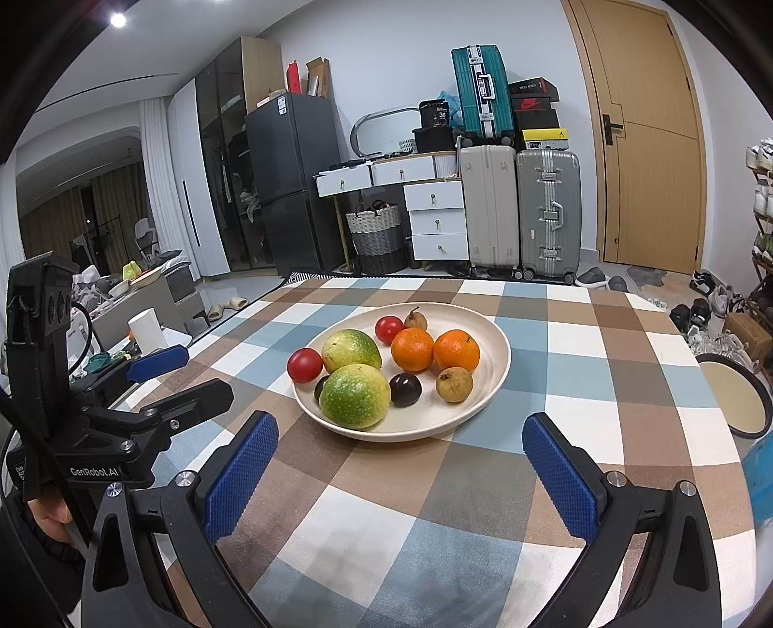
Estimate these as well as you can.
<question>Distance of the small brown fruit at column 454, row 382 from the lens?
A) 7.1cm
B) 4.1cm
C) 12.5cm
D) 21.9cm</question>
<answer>D</answer>
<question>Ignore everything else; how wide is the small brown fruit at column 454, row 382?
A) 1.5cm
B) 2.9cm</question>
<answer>B</answer>
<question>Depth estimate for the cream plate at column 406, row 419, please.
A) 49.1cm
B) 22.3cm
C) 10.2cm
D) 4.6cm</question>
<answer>B</answer>
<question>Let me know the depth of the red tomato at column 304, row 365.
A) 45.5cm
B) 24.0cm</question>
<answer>B</answer>
